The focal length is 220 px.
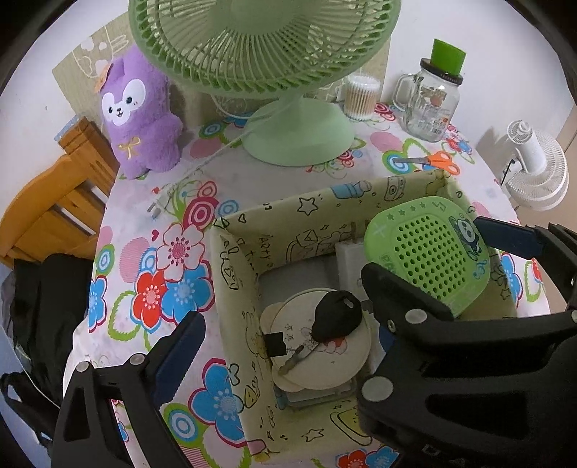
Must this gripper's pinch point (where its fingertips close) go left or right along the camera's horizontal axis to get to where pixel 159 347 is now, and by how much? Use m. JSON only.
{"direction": "left", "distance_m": 0.055}

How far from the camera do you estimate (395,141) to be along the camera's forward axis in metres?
0.295

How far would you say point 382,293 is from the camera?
83 millimetres

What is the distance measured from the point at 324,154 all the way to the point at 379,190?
16.5 cm

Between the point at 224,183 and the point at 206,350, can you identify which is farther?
the point at 224,183

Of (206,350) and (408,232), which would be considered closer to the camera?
(408,232)

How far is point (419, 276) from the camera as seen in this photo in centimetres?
9.9

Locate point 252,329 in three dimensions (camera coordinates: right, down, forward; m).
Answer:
(-0.025, 0.051, 0.136)

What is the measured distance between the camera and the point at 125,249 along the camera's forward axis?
0.246m

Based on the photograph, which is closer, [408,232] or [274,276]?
[408,232]

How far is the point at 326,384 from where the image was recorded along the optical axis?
129 mm

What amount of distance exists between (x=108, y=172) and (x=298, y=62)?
0.414 metres

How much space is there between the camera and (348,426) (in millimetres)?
95

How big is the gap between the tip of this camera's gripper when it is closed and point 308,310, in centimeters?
2.5

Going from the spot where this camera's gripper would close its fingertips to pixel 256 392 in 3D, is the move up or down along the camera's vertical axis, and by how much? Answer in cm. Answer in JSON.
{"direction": "down", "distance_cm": 4.2}

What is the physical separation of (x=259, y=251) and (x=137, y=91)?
0.947 feet

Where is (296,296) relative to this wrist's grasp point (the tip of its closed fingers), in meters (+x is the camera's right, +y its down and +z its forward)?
(0.005, -0.002, 0.027)

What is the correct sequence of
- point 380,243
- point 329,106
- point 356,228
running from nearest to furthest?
point 380,243 → point 356,228 → point 329,106

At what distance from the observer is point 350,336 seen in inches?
5.41

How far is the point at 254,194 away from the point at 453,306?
23.8 centimetres

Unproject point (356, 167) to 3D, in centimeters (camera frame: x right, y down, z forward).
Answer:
(8.8, -11.1, 27.1)

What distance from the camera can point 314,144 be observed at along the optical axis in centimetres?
27.7

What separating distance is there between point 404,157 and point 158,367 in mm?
361

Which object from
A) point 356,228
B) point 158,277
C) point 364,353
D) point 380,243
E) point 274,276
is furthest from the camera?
point 158,277

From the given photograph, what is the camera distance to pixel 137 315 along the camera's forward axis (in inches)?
8.20

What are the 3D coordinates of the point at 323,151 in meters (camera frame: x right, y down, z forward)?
(0.044, -0.136, 0.277)

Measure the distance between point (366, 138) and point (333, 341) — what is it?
30.0 centimetres
